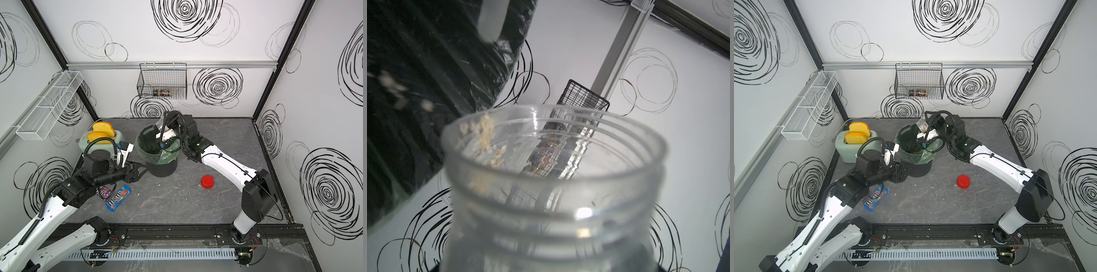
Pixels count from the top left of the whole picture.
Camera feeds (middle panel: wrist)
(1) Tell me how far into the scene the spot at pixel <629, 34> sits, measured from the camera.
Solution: Roughly 0.485 meters.
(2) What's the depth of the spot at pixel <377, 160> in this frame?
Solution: Roughly 0.082 meters.
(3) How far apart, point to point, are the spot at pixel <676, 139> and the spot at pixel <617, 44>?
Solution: Roughly 0.348 meters.
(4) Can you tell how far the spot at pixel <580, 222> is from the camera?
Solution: Roughly 0.269 meters.
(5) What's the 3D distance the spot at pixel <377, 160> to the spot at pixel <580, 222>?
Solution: Roughly 0.272 meters.
